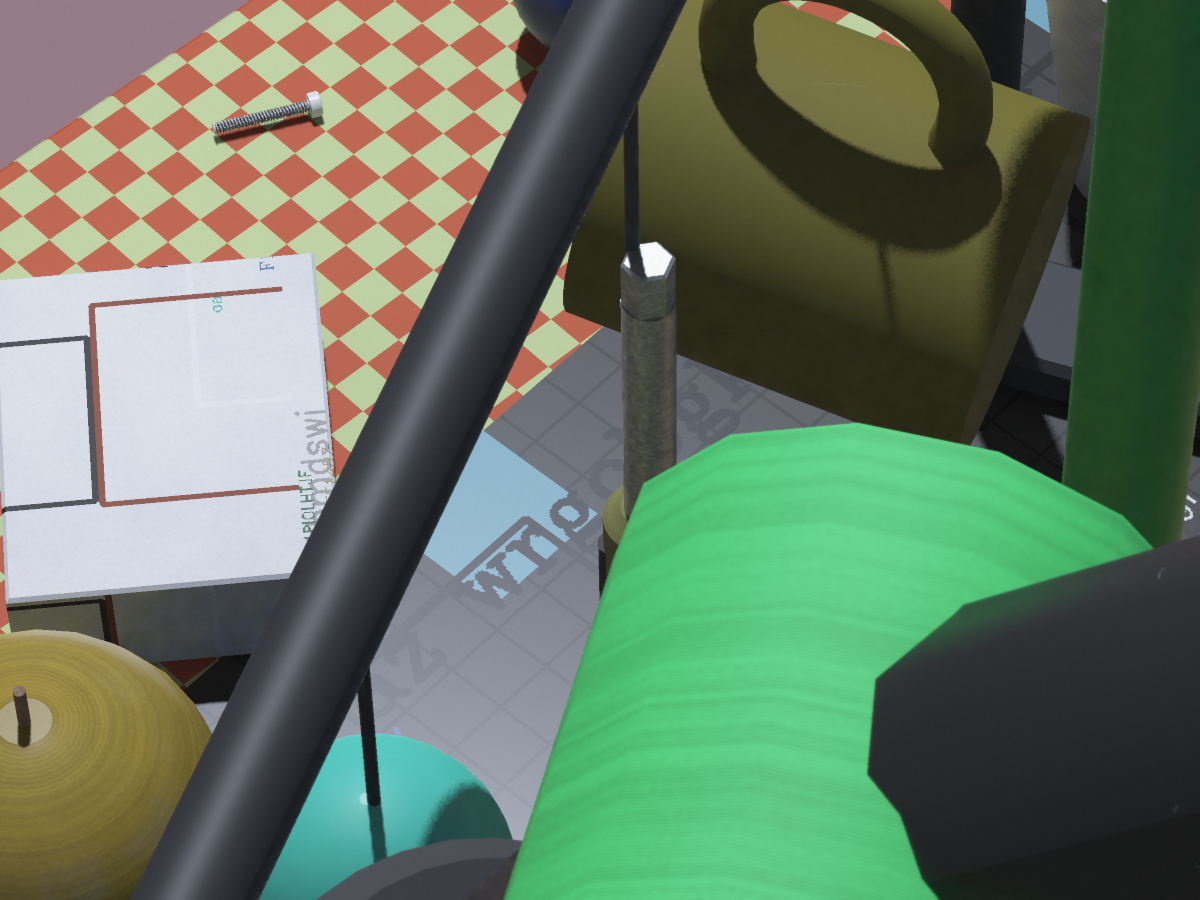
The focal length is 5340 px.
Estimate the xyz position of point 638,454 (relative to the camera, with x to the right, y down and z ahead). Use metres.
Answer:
(0.006, 0.001, 0.868)

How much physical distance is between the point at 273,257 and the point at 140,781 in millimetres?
163

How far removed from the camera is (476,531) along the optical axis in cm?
113.3

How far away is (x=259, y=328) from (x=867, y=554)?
2.305ft

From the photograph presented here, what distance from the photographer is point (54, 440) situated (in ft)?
3.66

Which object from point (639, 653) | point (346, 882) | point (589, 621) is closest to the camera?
point (639, 653)

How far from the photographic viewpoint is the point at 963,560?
43.7 centimetres

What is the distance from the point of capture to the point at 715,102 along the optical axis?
964mm

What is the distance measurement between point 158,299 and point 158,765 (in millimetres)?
146

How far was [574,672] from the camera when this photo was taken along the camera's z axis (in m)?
1.11

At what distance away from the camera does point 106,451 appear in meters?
1.11

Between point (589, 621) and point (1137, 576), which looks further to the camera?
point (589, 621)

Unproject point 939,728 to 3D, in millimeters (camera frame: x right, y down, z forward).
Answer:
(27, 22, 422)

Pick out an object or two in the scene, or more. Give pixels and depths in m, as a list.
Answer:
- mug [839,208]: 0.959 m
- box [161,450]: 1.113 m

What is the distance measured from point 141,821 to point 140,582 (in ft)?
0.28

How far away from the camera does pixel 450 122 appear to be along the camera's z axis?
120.2cm

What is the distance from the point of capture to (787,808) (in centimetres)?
42.2

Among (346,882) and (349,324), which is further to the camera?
(349,324)
